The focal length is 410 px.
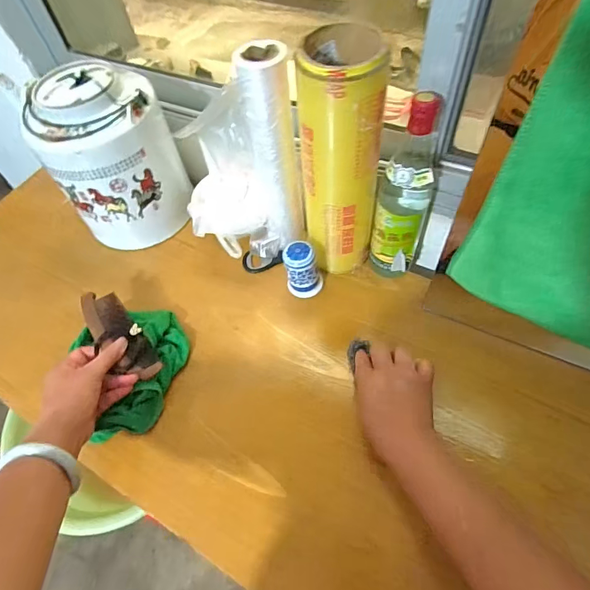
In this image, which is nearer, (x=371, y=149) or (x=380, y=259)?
(x=371, y=149)

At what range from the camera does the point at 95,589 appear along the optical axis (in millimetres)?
1145

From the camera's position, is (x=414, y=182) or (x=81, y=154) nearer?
(x=414, y=182)

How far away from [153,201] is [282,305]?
25.1 centimetres

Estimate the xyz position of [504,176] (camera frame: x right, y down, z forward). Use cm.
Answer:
(20.9, -11.8, 40.8)

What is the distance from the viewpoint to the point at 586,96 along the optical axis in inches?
13.17

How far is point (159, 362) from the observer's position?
0.536m

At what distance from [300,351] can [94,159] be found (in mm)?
371

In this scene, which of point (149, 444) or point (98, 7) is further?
point (98, 7)

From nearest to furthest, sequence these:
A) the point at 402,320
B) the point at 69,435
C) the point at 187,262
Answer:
the point at 69,435 < the point at 402,320 < the point at 187,262

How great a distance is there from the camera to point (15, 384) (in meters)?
0.592

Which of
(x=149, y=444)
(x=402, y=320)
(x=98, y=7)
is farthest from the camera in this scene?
(x=98, y=7)

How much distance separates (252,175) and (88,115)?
220mm

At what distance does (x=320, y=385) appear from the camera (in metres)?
0.542

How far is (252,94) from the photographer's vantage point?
1.426ft

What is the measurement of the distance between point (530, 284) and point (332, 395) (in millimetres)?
271

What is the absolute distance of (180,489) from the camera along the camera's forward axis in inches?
18.99

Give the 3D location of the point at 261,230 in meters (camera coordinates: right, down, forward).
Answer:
(-0.051, -0.099, 0.623)

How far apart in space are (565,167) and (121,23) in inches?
35.10

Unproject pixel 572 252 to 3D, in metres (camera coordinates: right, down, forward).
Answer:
(0.290, -0.044, 0.428)

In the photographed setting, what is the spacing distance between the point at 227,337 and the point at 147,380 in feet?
0.392

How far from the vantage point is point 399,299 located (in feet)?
1.920

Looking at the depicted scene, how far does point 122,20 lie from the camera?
85.5 centimetres
